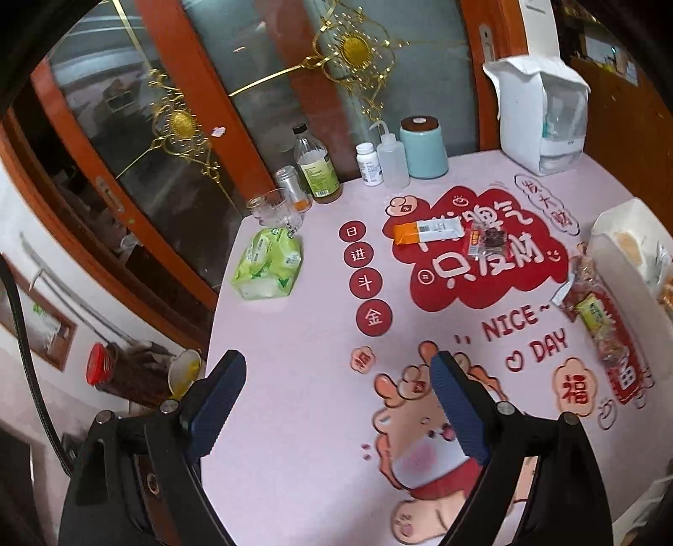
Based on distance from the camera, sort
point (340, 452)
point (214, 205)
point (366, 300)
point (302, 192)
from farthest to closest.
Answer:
1. point (214, 205)
2. point (302, 192)
3. point (366, 300)
4. point (340, 452)

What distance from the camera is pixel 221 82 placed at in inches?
16.09

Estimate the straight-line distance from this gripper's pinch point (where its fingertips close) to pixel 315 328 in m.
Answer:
0.274

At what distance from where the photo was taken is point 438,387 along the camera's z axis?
0.099 m

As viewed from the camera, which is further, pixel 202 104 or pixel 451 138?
pixel 451 138

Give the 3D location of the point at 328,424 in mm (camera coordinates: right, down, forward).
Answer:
(-8, 183, 304)

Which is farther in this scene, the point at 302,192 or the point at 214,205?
the point at 214,205

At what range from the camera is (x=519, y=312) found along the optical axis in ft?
1.005

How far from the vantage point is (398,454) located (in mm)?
256

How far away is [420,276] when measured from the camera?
1.306 feet

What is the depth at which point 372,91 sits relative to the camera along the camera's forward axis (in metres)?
0.474

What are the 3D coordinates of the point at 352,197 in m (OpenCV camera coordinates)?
(0.041, -0.205, 0.581)

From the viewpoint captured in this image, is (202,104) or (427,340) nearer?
(427,340)

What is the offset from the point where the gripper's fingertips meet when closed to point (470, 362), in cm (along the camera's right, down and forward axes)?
(17.9, 6.7, 16.4)

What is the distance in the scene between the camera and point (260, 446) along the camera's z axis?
30.6cm

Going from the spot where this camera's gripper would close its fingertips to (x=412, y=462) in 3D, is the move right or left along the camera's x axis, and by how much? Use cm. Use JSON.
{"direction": "right", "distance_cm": 9.3}

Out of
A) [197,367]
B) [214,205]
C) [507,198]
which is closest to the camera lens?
[507,198]

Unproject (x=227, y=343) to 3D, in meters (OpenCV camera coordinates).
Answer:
(-0.195, 0.107, 0.433)

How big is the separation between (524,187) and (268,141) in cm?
62.1

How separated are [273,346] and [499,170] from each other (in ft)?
2.116

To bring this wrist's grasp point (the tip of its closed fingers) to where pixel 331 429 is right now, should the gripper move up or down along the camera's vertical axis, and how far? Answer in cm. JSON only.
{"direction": "down", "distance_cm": 15.4}

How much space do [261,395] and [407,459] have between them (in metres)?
0.228

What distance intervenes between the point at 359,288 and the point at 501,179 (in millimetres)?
438

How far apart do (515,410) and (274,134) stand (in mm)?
661

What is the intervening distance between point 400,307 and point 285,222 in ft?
1.104

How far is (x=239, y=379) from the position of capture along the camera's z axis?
4.08 inches

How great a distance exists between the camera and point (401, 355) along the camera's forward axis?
0.334 metres
